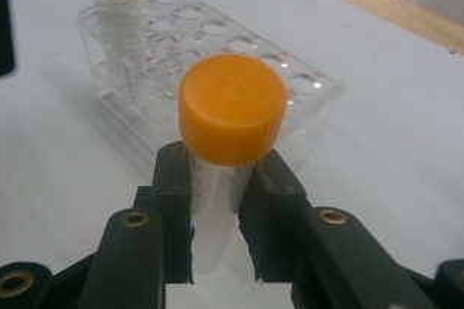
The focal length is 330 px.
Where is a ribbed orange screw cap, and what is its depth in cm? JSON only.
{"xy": [232, 93], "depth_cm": 6.3}
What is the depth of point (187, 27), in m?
0.21
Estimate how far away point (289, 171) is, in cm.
8.6
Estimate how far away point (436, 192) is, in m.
0.23
